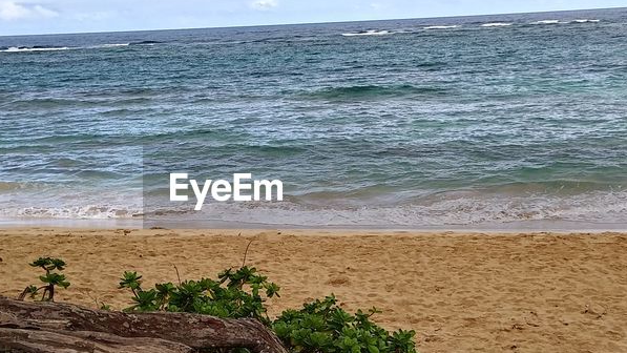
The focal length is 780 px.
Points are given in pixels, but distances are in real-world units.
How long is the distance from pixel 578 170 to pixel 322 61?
39814mm

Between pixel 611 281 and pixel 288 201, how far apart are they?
7.49 m

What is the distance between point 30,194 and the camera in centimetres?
1634

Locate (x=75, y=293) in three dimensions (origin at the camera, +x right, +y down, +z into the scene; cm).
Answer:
(-262, 129, 874)

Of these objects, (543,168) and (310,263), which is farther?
(543,168)

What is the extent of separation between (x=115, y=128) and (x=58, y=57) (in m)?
55.5

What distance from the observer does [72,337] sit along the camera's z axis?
3.66 metres

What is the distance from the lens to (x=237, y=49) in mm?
75898

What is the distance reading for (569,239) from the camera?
1101cm

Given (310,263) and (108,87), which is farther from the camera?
(108,87)

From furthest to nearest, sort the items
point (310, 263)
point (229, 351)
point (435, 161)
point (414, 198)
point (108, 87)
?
point (108, 87) > point (435, 161) > point (414, 198) > point (310, 263) > point (229, 351)

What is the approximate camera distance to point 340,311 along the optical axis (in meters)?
4.61

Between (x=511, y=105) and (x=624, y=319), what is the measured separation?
67.3ft

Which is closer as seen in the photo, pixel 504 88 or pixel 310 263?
pixel 310 263

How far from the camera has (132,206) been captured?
49.3 feet

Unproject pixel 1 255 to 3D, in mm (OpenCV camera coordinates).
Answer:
(-4162, 1062, 10640)

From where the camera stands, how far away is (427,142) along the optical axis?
20689mm

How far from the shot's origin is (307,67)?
50.1 m

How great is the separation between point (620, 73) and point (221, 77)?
21593 millimetres

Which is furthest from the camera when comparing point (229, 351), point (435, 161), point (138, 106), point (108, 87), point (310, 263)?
point (108, 87)

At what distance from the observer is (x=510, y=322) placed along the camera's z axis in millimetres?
7906

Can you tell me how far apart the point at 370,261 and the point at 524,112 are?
55.4ft

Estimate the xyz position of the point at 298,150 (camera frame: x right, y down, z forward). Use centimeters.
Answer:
(-37, -67, 2039)
